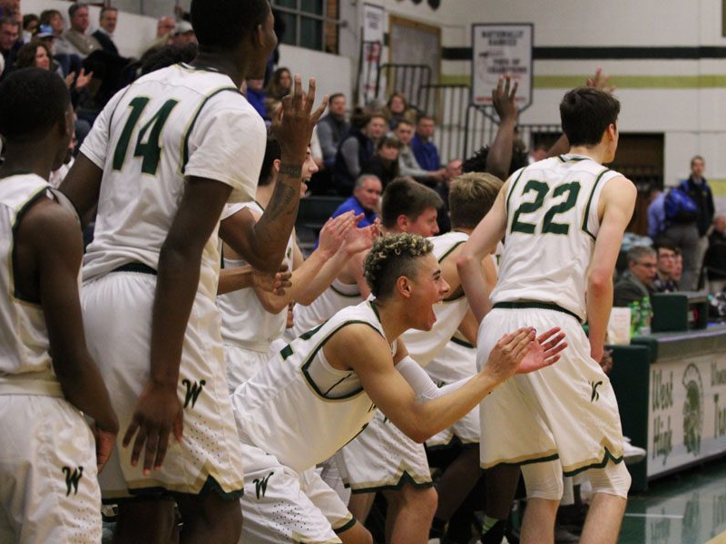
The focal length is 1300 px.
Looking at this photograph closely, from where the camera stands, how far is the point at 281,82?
608 inches

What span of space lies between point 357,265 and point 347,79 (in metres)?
14.8

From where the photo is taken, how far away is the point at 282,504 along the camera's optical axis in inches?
163

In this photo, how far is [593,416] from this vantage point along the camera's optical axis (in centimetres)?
513

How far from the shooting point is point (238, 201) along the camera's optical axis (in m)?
3.41

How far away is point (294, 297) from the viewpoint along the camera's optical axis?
5037 mm

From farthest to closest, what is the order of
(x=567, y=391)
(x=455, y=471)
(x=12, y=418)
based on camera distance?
1. (x=455, y=471)
2. (x=567, y=391)
3. (x=12, y=418)

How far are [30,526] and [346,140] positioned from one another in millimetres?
11611

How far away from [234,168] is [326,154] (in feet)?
40.3

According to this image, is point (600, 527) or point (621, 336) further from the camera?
point (621, 336)

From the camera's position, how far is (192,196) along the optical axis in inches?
128

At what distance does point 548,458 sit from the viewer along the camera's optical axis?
524 cm

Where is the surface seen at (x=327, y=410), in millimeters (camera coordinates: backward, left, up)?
(-4427, 122, -469)

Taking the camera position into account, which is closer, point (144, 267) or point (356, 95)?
point (144, 267)

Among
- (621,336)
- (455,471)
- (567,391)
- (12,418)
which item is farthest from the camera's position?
(621,336)

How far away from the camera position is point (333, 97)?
51.7 feet

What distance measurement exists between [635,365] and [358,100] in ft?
43.0

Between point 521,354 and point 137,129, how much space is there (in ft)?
4.65

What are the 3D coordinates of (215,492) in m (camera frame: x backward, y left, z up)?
(-3.36, 0.38, -0.57)

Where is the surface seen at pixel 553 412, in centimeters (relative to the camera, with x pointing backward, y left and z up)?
(-507, -74, -55)

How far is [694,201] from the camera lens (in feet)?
65.5

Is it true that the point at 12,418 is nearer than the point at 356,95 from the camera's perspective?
Yes

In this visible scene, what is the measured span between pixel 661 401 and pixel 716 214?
16.5 metres
